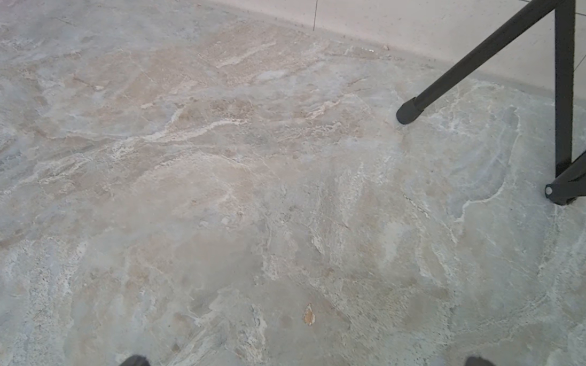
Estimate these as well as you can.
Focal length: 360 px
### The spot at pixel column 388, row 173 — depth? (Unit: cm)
Roughly 32.2 cm.

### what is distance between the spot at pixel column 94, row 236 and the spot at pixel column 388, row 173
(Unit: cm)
I get 24.3 cm.

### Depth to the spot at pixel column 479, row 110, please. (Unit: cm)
Roughly 37.5 cm from the viewpoint.

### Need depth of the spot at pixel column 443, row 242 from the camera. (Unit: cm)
The spot at pixel column 443, row 242 sits about 28.6 cm away.

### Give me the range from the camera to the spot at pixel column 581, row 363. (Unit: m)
I'd say 0.241 m.

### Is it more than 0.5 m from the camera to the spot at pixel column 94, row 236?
Nope.

